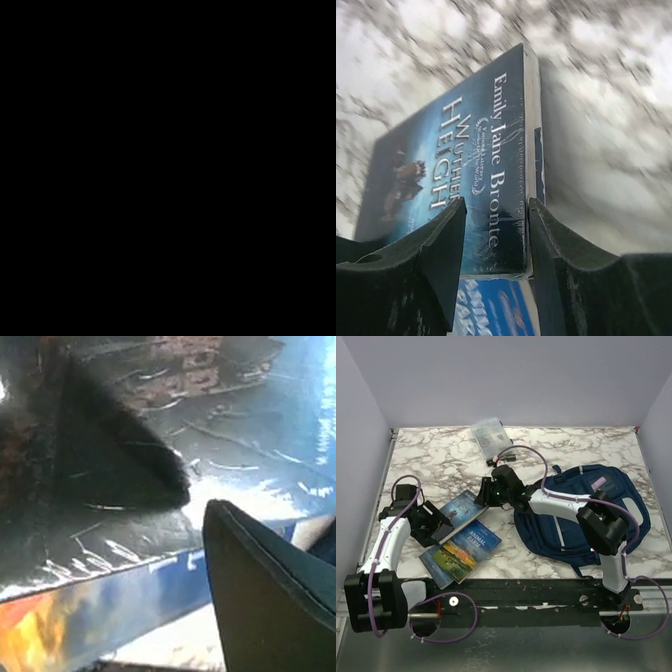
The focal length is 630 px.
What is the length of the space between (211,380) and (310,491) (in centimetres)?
4.8

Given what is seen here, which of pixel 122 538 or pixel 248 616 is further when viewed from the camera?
pixel 122 538

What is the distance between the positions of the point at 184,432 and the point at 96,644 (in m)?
0.158

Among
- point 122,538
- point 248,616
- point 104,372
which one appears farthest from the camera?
point 122,538

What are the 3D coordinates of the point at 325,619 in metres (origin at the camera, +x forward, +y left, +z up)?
(0.083, -0.019, -0.014)

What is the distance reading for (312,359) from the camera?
0.529 ft

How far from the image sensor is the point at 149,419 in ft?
0.481

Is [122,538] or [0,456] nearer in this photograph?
[0,456]

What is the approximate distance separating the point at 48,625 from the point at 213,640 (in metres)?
0.221

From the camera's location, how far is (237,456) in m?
0.163

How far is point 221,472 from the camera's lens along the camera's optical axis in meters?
0.162

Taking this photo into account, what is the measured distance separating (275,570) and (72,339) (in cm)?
6.4

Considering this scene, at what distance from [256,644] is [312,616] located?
28mm

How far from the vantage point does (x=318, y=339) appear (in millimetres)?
159

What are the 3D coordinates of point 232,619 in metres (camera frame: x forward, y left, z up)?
(0.128, -0.012, -0.022)

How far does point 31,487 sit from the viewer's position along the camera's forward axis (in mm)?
140

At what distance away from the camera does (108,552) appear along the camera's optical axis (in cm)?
15.7

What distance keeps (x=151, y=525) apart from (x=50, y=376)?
0.048m

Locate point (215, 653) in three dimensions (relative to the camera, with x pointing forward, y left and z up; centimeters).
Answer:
(47.9, -3.3, -10.7)

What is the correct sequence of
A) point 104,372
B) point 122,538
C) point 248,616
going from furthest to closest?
1. point 122,538
2. point 104,372
3. point 248,616

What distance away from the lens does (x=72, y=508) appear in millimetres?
147

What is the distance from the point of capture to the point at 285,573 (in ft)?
0.331
